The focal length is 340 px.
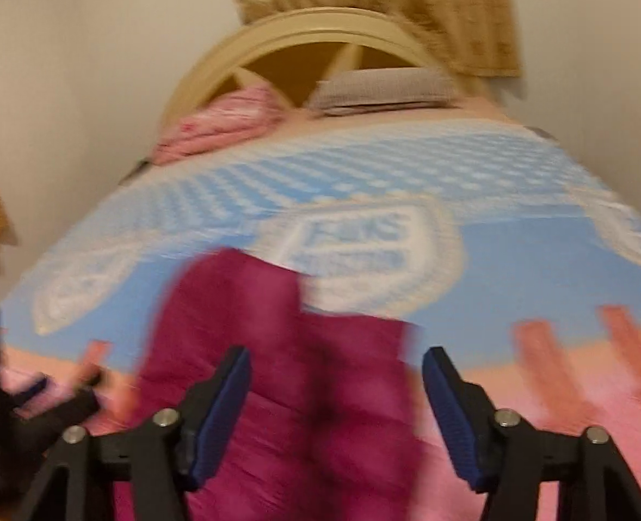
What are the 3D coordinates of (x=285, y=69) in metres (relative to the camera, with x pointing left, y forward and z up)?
(0.182, 1.489, 0.967)

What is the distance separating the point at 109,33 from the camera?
4.611 feet

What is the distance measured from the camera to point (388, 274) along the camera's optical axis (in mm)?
442

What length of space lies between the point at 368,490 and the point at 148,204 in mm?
976

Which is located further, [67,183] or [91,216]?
[67,183]

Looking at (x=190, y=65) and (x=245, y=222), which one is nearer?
(x=245, y=222)

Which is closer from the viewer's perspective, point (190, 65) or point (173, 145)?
point (173, 145)

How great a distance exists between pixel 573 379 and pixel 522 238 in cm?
25.4

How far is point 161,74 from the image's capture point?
157.6 centimetres

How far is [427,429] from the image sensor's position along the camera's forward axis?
0.244 meters

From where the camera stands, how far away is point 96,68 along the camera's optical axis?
5.054 ft

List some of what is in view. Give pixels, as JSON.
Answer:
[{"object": "jacket", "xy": [277, 385]}]

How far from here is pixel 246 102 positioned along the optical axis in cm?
141.0

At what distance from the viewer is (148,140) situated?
71.62 inches

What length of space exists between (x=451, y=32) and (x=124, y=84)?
6.211 ft

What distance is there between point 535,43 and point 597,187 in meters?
1.231

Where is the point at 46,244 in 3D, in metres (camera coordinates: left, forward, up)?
(1.583, 1.436, 0.102)

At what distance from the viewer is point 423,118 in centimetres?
107.5
